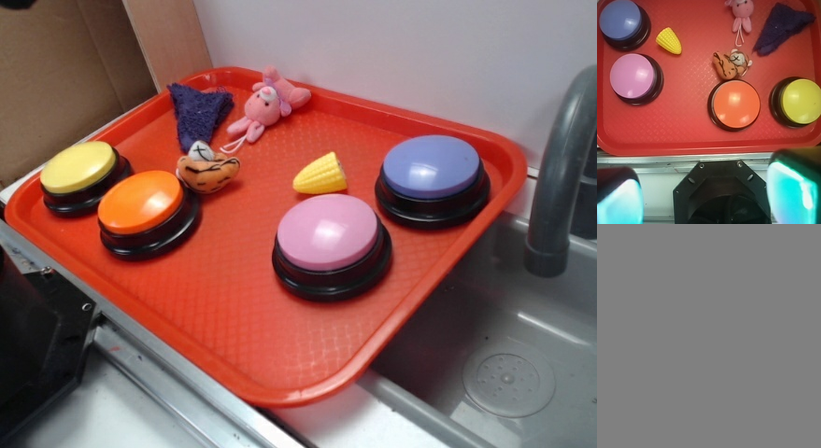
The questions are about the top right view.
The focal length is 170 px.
At full length, the yellow toy corn seen at x=668, y=40 measures close to 46 mm.
The physical width of the yellow toy corn seen at x=668, y=40 comes out to 29 mm.
Measured across, the orange button seen at x=735, y=104 comes to 71 mm.
The pink plush pig seen at x=739, y=6 appears at a camera distance of 273 mm.
